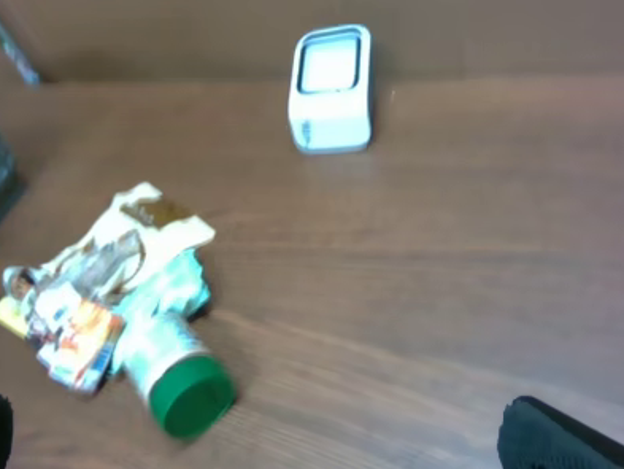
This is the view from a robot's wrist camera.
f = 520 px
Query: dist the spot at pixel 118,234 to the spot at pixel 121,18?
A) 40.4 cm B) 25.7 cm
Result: A
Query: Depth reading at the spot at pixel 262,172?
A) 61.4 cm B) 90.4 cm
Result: A
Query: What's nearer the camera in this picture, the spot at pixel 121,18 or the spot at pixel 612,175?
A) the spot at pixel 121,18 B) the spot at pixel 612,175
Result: B
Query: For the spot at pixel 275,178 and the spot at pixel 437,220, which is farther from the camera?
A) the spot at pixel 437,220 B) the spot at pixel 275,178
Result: B
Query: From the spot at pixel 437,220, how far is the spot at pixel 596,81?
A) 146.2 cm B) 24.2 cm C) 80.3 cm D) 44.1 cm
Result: B
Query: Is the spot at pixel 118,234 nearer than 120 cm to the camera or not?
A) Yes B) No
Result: A
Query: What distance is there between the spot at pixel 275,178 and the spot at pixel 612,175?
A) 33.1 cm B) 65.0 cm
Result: A
